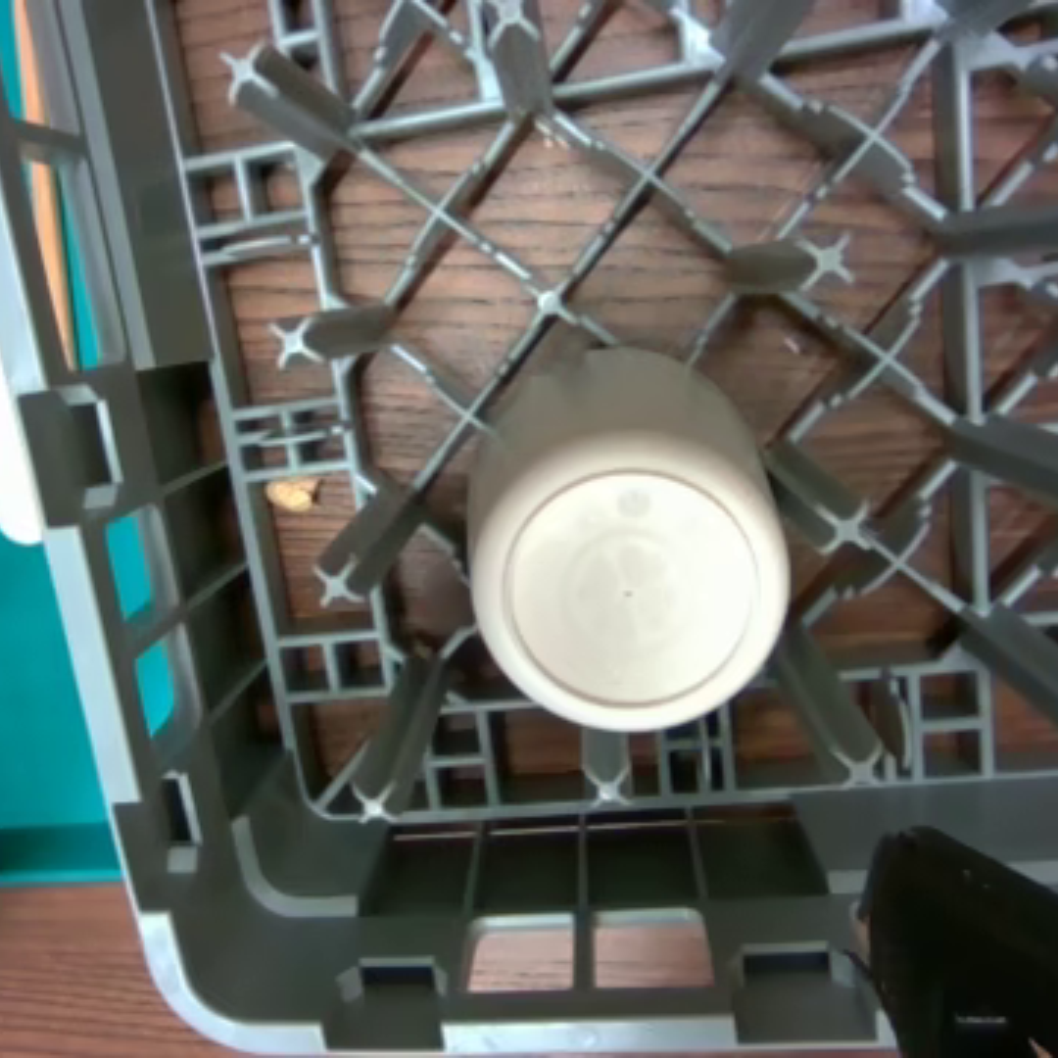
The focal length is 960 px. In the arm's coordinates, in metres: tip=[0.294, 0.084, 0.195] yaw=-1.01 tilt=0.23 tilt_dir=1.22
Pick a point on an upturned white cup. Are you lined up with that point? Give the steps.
Upturned white cup: pixel (627, 574)
Where the gripper would land: (483, 604)
Gap right in the picture ≈ 0.025 m
Gap up in the picture ≈ 0.008 m
Picture right, in the arm's axes = (cos(yaw), sin(yaw)) = (cos(-1.01), sin(-1.01)) = (0.532, -0.847)
Picture up, in the arm's axes = (-sin(yaw), cos(yaw)) = (0.847, 0.532)
Move = gap right · picture right + gap up · picture up = 0.025 · (0.532, -0.847) + 0.008 · (0.847, 0.532) = (0.020, -0.017) m
Target = tip + move = (0.294, 0.084) + (0.020, -0.017) = (0.314, 0.067) m
Distance to move = √(0.020² + (-0.017)²) = 0.026 m
Lined up (within 0.02 m)? 0.026 ≥ 0.02, so no
